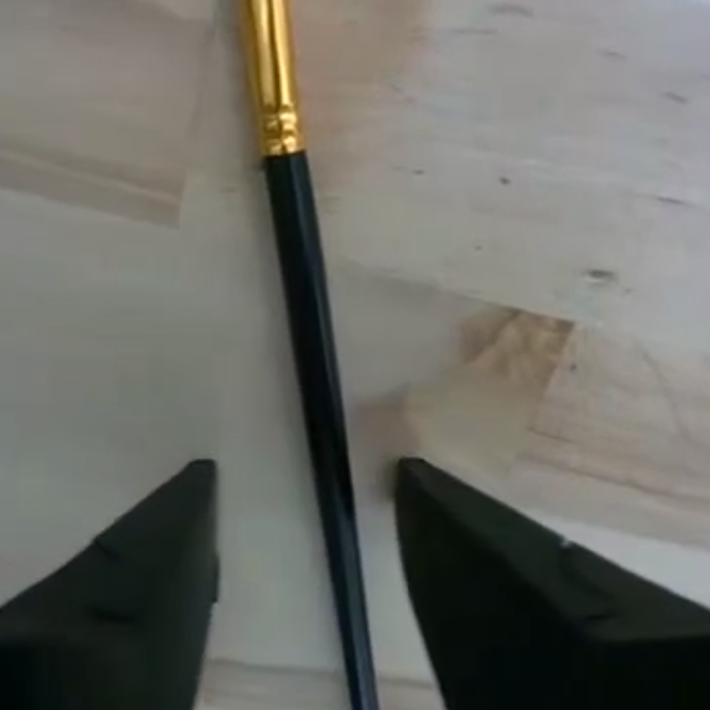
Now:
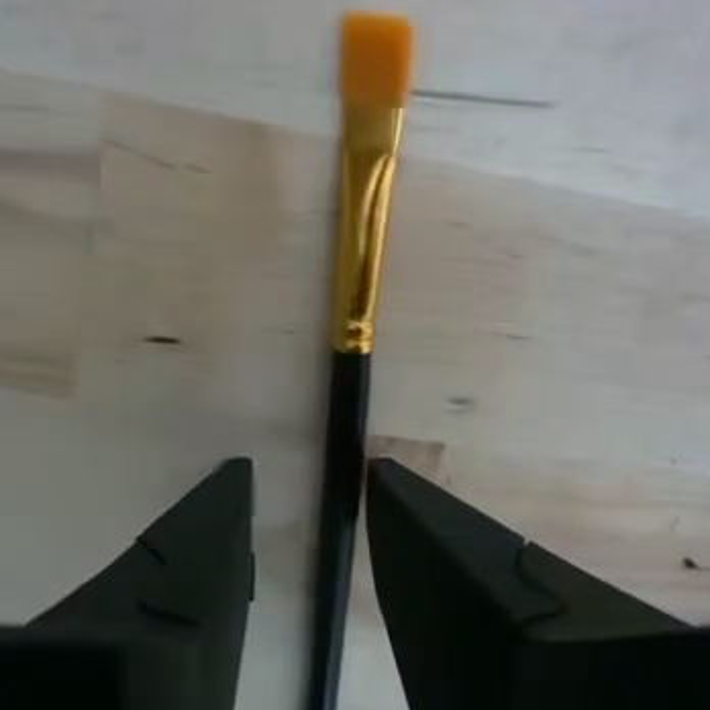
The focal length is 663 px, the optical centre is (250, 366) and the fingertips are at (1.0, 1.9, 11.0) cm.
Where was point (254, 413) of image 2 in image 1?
[370, 262]
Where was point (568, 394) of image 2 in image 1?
out of view
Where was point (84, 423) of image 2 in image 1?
[185, 258]
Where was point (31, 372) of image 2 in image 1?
[133, 196]
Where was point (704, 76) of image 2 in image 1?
out of view
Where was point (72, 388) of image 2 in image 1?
[175, 218]
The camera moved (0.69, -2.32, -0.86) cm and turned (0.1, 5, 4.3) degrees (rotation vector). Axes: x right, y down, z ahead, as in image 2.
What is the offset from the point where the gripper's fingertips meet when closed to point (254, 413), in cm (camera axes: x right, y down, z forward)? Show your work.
Match in image 1: (370, 262)
Lens distortion: small
Corrected for the turn = (370, 262) rotated by (-0.1, -5, -4.3) degrees = (303, 258)
Shift in y = 258 - 413 = -155 px
Pixels from centre = 258 - 366 = -108 px
Depth = (focal length * move down - pixels from centre * move ahead) / shift = (663 * (-2.32) - (-108) * (-0.86)) / (-155) = (-1538.16 - 92.88) / (-155) = -1631.04 / (-155) = 10.5 cm
Right of the camera = (x - centre x) * depth / focal length = (254 - 250) * 10.5 / 663 = 0.1 cm
Down from the camera = (y - centre y) * depth / focal length = (413 - 366) * 10.5 / 663 = 0.7 cm
From the fingertips = (right, down, depth) - fingertips = (0.1, 0.7, 10.5) - (1.0, 1.9, 11.0) = (-0.9, -1.2, -0.5) cm
Would closing now pinch that exact spot? maybe
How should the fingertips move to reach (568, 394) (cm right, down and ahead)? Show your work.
Match in image 1: out of view, so can't triangulate
Estimated depth ≈ 11.3 cm
Right of the camera = (x - centre x) * depth / focal length = (568 - 250) * 11.3 / 663 = 5.4 cm
Down from the camera = (y - centre y) * depth / focal length = (394 - 366) * 11.3 / 663 = 0.5 cm
From the fingertips = (right, down, depth) - fingertips = (5.4, 0.5, 11.3) - (1.0, 1.9, 11.0) = (4.4, -1.4, 0.3) cm
Would closing now pinch that exact spot? maybe
